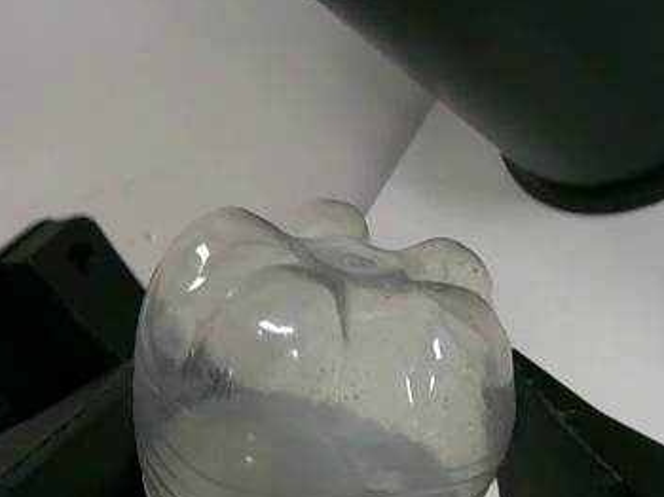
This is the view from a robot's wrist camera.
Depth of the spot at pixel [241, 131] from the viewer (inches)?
25.9 in

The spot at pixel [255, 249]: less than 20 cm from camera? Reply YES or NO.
YES

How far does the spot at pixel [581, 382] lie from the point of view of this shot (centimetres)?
48.9 cm

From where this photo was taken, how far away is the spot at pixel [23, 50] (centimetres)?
55.7 cm

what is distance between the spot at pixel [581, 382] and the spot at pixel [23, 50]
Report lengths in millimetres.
461 mm

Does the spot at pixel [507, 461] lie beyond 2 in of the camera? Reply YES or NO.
YES

